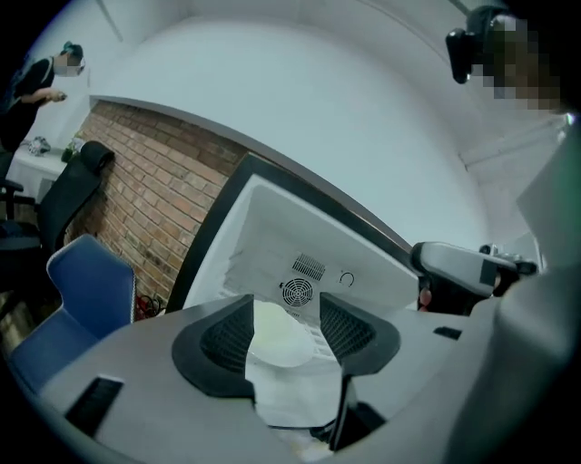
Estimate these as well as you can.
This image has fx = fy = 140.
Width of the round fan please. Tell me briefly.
About 3.2 inches across.
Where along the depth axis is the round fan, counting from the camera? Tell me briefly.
13.4 inches.
